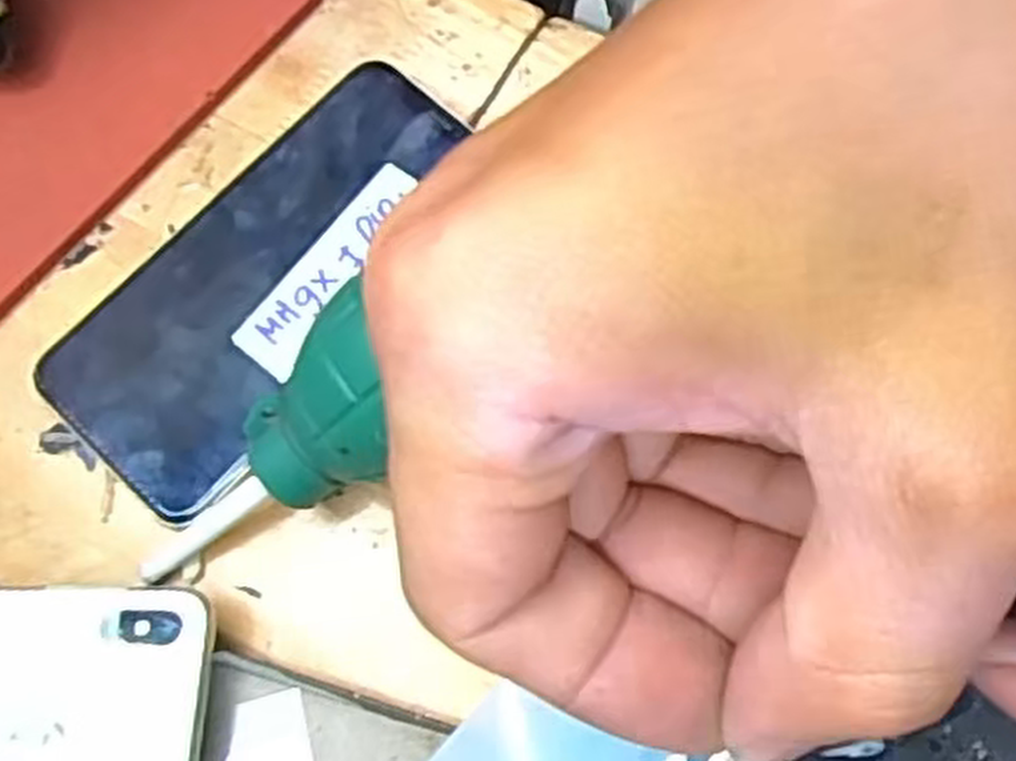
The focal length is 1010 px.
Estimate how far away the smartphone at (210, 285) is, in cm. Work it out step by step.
Opposite edges: (98, 459), (459, 120)
Actual span across the line of sight ≈ 15.9 cm
Apparent span = √((459 - 98)² + (459 - 120)²) = 495 px
Depth = focal length × actual span / apparent span = 1010 × 15.9 / 495 = 32.4 cm
